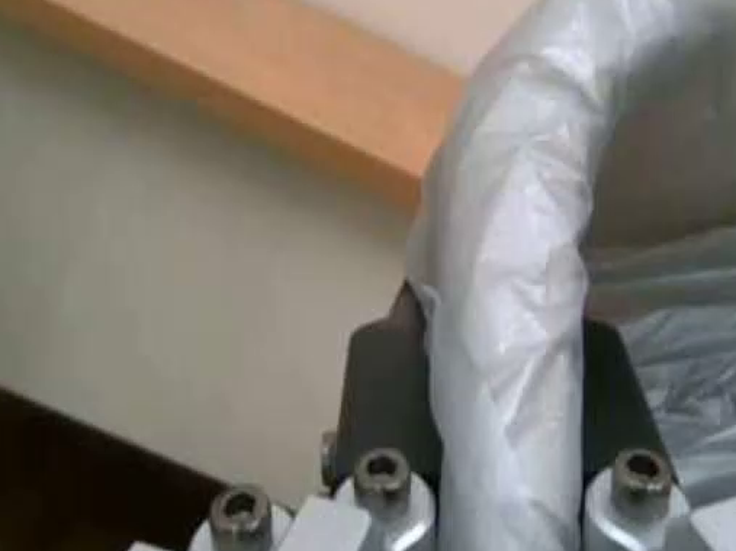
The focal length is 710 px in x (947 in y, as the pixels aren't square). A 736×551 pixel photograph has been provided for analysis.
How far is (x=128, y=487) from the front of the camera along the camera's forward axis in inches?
26.97

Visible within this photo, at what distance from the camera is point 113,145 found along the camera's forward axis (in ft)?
1.115

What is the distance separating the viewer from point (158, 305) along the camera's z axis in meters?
0.361

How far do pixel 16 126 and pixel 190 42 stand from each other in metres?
0.086

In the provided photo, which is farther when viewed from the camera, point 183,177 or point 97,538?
point 97,538

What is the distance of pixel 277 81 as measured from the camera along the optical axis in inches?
13.75

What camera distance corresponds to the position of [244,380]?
369mm

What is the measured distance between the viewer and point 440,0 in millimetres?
631

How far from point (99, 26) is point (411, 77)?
0.830 feet

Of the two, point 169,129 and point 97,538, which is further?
point 97,538

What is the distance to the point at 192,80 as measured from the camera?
312 mm

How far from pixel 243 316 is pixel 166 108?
0.084 metres

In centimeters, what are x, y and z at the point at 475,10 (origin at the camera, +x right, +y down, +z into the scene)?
(9.6, -17.7, 63.1)

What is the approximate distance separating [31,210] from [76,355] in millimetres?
60

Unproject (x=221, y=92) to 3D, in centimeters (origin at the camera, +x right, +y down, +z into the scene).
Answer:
(-6.3, -6.0, 31.2)

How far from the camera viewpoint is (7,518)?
60.9cm

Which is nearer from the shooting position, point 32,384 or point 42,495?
point 32,384
